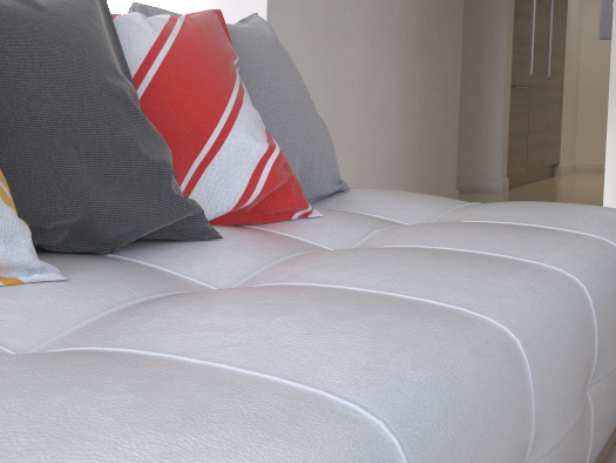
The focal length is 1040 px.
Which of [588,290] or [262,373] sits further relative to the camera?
[588,290]

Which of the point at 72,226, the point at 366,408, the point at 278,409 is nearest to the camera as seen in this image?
the point at 278,409

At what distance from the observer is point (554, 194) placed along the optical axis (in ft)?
24.2

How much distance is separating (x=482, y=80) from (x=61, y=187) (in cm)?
615

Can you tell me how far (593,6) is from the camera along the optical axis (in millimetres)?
9465

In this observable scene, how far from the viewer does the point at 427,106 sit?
573cm

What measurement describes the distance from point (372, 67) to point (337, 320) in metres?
3.95

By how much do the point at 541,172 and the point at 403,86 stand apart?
3.56 m

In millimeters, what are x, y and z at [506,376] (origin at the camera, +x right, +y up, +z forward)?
(214, -156, 1159)

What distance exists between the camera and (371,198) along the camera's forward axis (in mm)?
2331

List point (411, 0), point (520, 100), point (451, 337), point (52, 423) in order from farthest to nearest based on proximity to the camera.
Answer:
point (520, 100)
point (411, 0)
point (451, 337)
point (52, 423)

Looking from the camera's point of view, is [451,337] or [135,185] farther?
[135,185]

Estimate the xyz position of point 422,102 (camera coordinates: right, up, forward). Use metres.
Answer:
(0.62, 0.70, 5.65)

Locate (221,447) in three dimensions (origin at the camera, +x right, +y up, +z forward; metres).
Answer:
(-0.06, -0.15, 0.73)

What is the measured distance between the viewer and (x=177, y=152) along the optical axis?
1.70 metres

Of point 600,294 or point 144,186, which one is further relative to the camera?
point 600,294

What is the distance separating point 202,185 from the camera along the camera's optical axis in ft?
5.73

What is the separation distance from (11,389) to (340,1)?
155 inches

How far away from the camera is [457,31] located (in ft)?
20.0

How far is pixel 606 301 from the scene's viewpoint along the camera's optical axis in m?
1.70

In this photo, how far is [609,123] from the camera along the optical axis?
4.12 metres

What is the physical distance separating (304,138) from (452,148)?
4.12 metres

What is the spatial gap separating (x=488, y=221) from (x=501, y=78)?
5.29 metres
